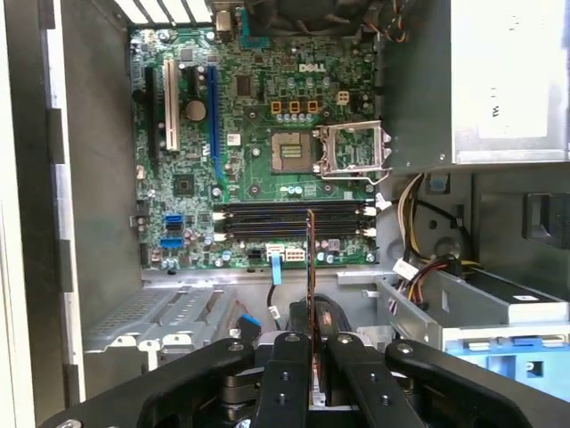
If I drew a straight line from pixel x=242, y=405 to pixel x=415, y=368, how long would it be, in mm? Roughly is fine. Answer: about 53 millimetres
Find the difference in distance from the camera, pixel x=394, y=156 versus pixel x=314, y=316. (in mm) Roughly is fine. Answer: about 172 millimetres
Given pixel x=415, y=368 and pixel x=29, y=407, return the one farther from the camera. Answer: pixel x=29, y=407
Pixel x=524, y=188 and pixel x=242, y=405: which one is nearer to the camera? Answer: pixel x=242, y=405
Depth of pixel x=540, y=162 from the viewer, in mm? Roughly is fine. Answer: about 225 millimetres
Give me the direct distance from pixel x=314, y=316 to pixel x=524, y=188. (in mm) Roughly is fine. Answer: about 236 millimetres
